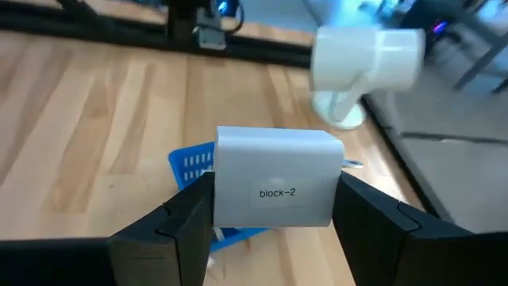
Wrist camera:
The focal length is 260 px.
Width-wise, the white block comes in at 45 mm.
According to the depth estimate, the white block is 92 mm from the camera.
